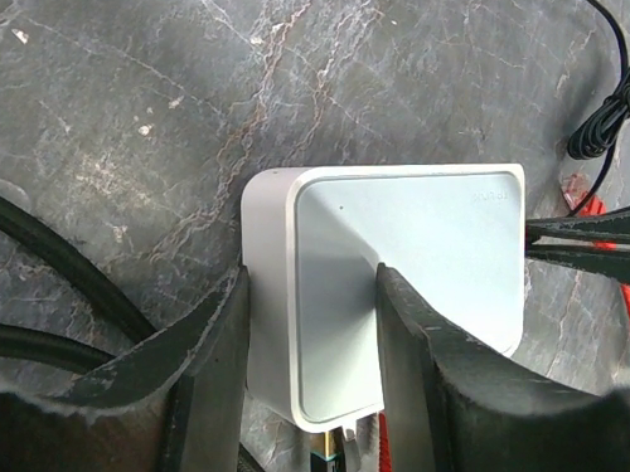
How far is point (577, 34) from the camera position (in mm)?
246

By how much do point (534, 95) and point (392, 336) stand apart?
16.4 cm

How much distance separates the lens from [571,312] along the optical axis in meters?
0.262

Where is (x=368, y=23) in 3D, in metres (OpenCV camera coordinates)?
(0.017, -0.069, 0.173)

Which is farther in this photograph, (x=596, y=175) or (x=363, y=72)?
(x=596, y=175)

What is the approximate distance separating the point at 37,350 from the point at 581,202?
9.25 inches

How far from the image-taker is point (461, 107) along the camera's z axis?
8.00 inches

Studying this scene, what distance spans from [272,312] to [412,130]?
0.282ft

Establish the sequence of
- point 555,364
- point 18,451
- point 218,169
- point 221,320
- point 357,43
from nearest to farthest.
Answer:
point 18,451 < point 221,320 < point 218,169 < point 357,43 < point 555,364

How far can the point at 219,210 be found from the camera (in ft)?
0.489

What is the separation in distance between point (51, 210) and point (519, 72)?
0.185 m

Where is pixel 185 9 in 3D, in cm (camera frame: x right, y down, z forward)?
(-3.3, -5.8, 13.8)

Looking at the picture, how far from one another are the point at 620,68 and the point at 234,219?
9.01 inches

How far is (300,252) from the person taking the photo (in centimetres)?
13.7

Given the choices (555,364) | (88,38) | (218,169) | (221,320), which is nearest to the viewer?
(221,320)

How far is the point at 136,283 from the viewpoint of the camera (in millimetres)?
138

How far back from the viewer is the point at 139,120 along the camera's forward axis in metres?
0.134

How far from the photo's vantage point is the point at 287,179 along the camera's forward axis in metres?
0.138

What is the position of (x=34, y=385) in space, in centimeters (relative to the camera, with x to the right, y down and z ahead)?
(-6.4, 3.4, 12.6)

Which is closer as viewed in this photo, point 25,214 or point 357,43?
point 25,214

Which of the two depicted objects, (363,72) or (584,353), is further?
(584,353)

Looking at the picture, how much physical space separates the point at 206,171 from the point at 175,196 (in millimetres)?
11

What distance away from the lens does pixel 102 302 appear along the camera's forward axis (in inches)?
5.17
